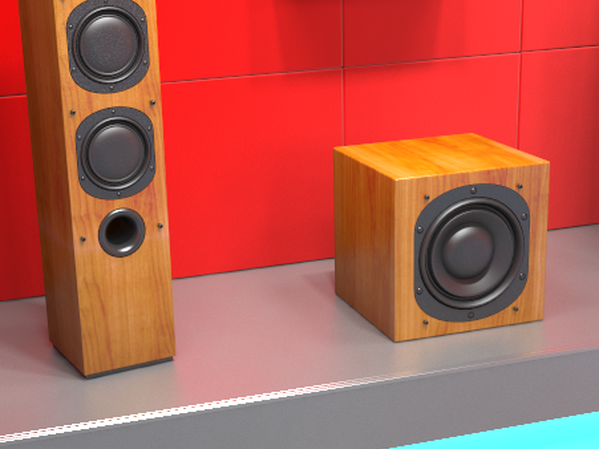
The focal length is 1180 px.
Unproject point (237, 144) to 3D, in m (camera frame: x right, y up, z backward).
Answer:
(-0.16, 0.20, -2.94)

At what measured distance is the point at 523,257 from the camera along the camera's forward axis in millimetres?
2583

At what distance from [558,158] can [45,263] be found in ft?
4.93

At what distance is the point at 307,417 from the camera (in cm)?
230

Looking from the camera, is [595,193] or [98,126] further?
[595,193]

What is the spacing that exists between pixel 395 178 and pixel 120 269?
23.3 inches

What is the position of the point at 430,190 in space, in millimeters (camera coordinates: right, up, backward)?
(271, 70, -2464)

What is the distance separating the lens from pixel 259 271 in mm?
3025

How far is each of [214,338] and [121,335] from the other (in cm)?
27

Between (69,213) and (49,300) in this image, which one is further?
(49,300)

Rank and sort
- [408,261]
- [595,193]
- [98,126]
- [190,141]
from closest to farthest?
[98,126] → [408,261] → [190,141] → [595,193]

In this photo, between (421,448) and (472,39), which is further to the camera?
(472,39)

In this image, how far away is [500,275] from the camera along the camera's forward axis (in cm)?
257

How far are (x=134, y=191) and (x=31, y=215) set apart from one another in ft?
1.93

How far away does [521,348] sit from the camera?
2.49 metres

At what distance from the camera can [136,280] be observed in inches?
93.1

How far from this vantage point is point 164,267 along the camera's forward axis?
94.1 inches

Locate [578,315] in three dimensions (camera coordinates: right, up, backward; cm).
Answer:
(62, -20, -267)

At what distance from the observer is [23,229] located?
2.81 metres

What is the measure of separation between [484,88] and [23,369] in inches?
56.7

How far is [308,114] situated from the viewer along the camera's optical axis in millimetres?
2991

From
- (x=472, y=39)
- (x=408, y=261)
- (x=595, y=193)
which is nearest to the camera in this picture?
(x=408, y=261)

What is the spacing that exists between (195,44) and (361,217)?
61 cm
